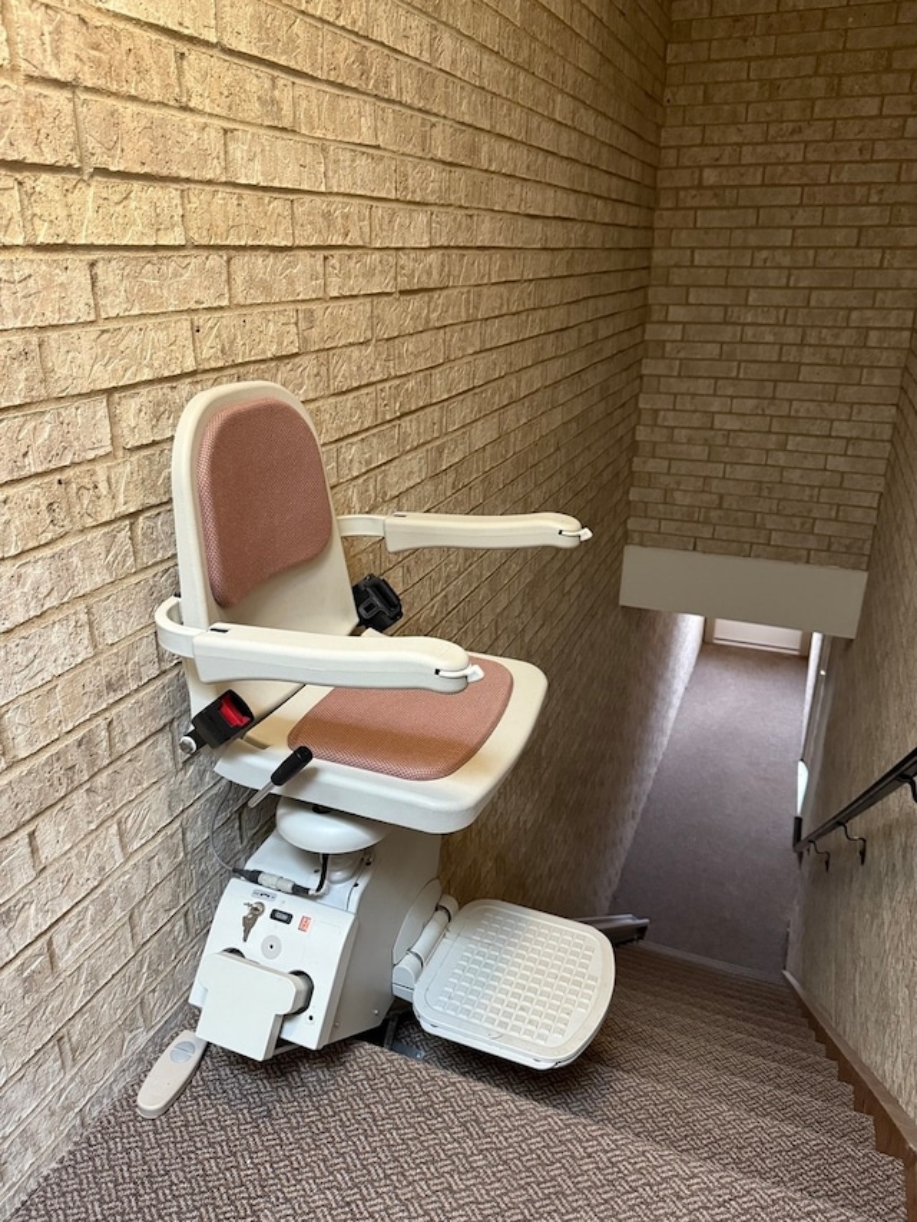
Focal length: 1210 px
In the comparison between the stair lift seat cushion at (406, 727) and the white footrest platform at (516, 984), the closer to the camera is the stair lift seat cushion.
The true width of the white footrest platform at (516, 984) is 0.30 meters.
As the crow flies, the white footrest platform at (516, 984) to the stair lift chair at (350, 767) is 0.56 meters.
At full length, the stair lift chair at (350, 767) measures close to 0.93 meters.
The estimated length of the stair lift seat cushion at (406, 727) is 0.30 meters.
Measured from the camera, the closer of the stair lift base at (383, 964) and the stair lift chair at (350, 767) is the stair lift chair.
